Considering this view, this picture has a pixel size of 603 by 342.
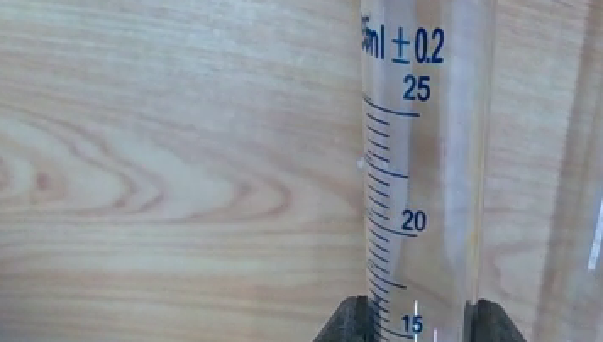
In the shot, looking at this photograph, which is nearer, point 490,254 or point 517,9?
point 517,9

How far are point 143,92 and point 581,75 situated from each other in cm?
9.6

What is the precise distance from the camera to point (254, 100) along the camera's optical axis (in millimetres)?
167

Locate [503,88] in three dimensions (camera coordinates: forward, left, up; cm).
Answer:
(15.8, -4.5, 1.8)

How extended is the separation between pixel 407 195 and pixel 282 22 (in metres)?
0.06

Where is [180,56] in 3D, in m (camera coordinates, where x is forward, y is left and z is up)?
(0.164, 0.025, 0.024)

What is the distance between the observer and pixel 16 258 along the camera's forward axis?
194mm

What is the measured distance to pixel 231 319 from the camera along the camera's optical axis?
19.7 centimetres

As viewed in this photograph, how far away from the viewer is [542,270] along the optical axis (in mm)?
179

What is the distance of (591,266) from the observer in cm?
17.7

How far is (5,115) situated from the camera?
17.6 centimetres

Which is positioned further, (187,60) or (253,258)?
(253,258)

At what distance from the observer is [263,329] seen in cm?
19.7

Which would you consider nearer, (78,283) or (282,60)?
(282,60)

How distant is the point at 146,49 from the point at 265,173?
1.45 inches

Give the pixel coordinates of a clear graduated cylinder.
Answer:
[429,151]

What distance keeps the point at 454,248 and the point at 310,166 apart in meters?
0.06

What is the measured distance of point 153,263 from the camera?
0.625ft
